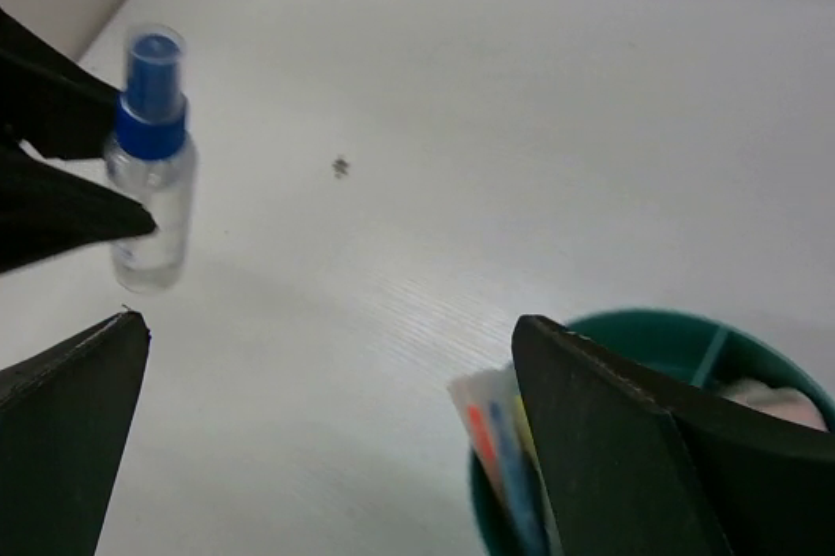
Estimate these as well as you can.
(1) What is the current distance between the fingertips and the teal divided bowl at [707, 354]?
Solution: The teal divided bowl at [707, 354] is 199 millimetres away.
(2) Estimate the distance from the fingertips to the blue pen at [529, 531].
Solution: 187 millimetres from the fingertips.
